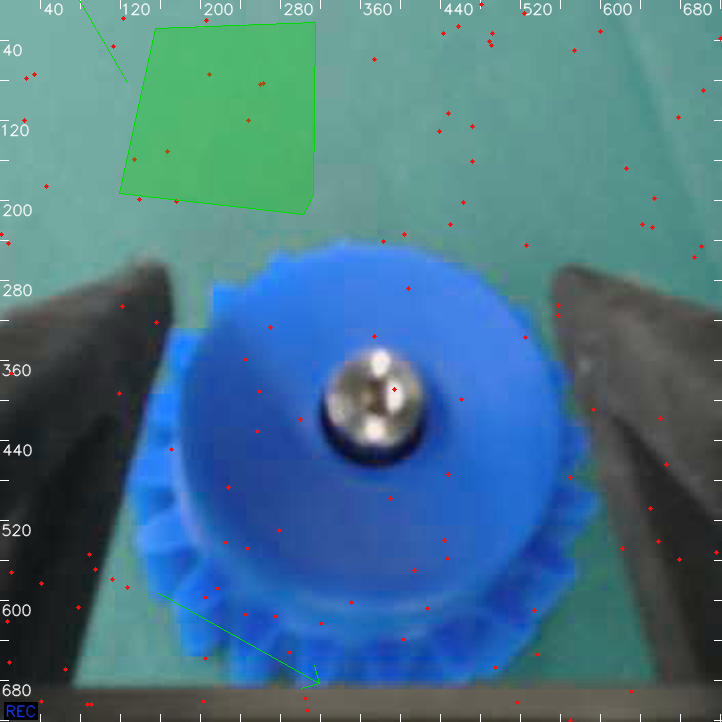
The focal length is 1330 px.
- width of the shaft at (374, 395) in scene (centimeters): 1.4
